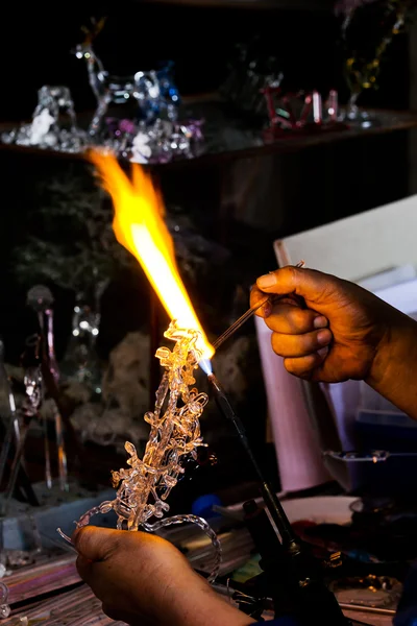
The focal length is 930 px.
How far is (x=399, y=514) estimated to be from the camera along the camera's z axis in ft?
6.19

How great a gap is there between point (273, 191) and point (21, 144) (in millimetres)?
1065

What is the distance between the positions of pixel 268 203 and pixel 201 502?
1.79 meters

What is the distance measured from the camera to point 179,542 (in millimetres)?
1814

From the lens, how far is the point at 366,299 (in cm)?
152

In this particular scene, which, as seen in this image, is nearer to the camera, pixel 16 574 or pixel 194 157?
pixel 16 574

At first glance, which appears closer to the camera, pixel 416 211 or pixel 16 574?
pixel 16 574

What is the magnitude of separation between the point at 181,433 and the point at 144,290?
6.23 ft

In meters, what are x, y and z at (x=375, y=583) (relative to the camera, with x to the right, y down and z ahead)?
(0.29, 0.47, 1.64)

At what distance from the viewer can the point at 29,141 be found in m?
2.89

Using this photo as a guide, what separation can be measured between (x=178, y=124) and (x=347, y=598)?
5.29 feet

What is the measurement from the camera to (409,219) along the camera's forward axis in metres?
2.68

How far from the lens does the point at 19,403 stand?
2.64 meters

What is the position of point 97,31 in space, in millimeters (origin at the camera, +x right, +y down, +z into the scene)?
(-368, -930, 3094)

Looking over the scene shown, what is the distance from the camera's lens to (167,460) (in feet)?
4.32

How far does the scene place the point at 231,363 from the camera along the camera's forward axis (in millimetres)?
2980

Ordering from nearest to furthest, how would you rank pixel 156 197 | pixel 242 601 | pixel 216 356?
pixel 242 601 → pixel 156 197 → pixel 216 356

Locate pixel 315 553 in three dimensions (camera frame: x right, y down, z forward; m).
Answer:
(0.20, 0.44, 1.72)

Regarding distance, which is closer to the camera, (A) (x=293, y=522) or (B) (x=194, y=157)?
(A) (x=293, y=522)

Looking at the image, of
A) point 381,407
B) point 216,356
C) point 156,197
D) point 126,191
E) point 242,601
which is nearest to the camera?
point 242,601

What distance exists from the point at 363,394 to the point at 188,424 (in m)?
0.86

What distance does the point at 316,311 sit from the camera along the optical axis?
153 cm

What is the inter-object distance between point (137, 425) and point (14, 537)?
1018mm
